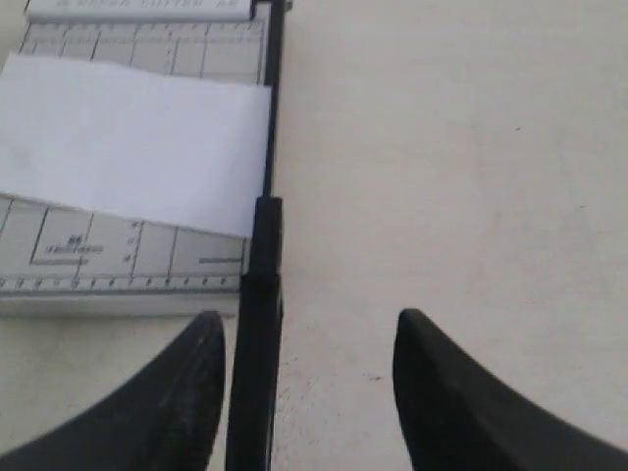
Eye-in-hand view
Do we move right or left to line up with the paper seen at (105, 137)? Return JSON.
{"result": "left"}
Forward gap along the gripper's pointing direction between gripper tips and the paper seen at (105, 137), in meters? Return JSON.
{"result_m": 0.203}
